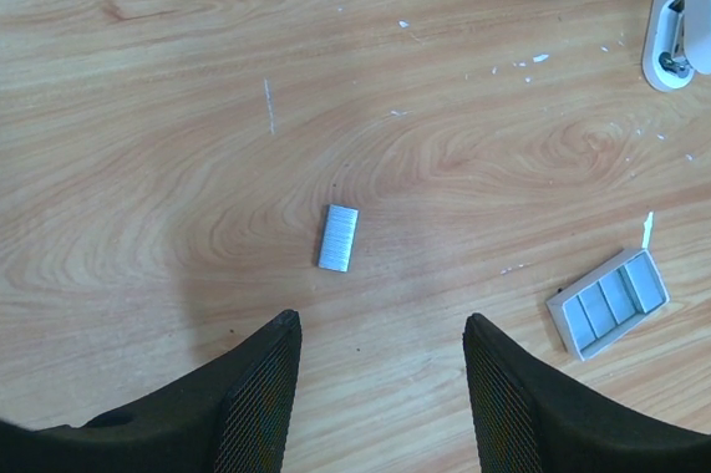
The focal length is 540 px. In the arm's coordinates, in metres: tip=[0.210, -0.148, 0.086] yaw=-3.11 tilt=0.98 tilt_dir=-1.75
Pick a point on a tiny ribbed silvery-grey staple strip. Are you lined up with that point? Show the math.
Tiny ribbed silvery-grey staple strip: pixel (339, 235)
Where the gripper would land if lowered vertically: (325, 310)
Gap right in the image ~ 0.004 m
Gap up in the image ~ 0.031 m
Image right, in the arm's axes = (cos(yaw), sin(yaw)) = (cos(-3.11), sin(-3.11)) = (-1.000, -0.032)
Image up, in the arm's axes = (-sin(yaw), cos(yaw)) = (0.032, -1.000)
Move = gap right * image right + gap up * image up = 0.004 * (-1.000, -0.032) + 0.031 * (0.032, -1.000) = (-0.003, -0.031) m
Target = tip + move = (0.210, -0.148) + (-0.003, -0.031) = (0.207, -0.179) m
Distance to move = sqrt((-0.003)**2 + (-0.031)**2) = 0.031 m
Lined up (within 0.02 m)? 0.031 >= 0.02, so no
